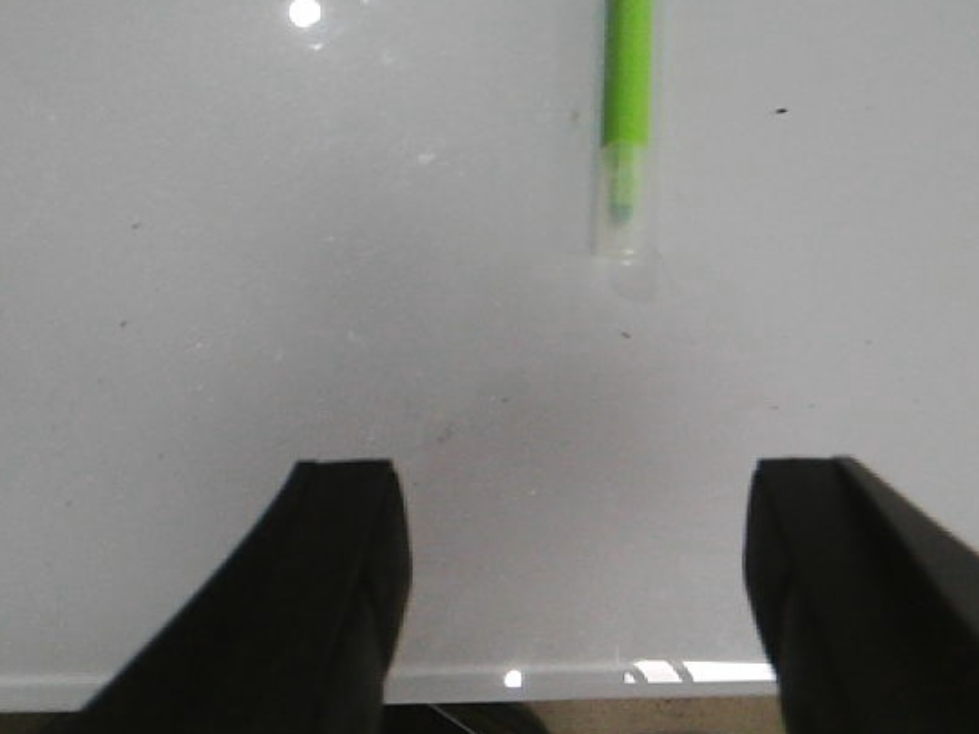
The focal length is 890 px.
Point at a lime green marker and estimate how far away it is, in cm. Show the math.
Location: (623, 181)
Endpoints: (605, 67), (650, 69)
Apparent size = sqrt((650 - 605)^2 + (69 - 67)^2) = 45 px
True size ≈ 1.5 cm
Depth = focal length * true size / apparent size = 890 * 1.5 / 45 = 29.7 cm
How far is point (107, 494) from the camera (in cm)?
27.8
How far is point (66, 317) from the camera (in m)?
0.29
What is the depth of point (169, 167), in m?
0.30
